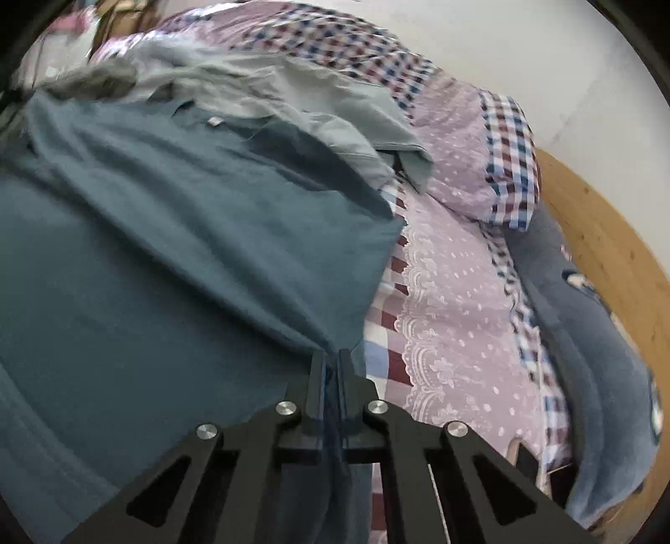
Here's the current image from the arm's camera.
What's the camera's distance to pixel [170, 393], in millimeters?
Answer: Estimated at 94 millimeters.
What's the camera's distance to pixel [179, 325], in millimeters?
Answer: Estimated at 115 millimeters.
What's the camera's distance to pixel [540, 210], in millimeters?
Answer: Estimated at 613 millimeters.
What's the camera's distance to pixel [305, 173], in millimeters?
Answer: Estimated at 261 millimeters.
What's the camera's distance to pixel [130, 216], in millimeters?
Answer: Estimated at 126 millimeters.
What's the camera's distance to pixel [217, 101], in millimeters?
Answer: Estimated at 308 millimeters.
